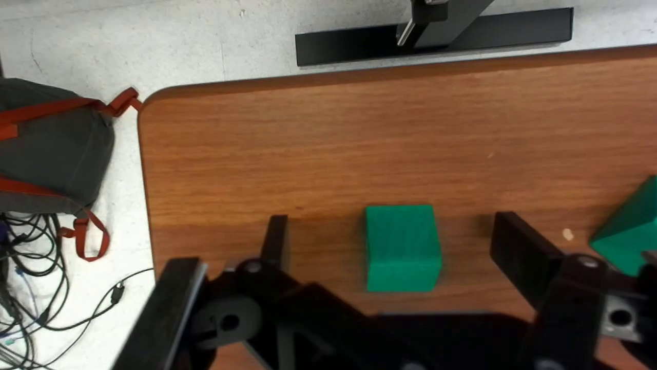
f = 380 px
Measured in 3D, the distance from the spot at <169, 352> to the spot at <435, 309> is 129 millimetres.
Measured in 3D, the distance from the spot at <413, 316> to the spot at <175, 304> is 60 millimetres.
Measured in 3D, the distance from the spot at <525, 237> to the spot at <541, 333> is 66 millimetres.
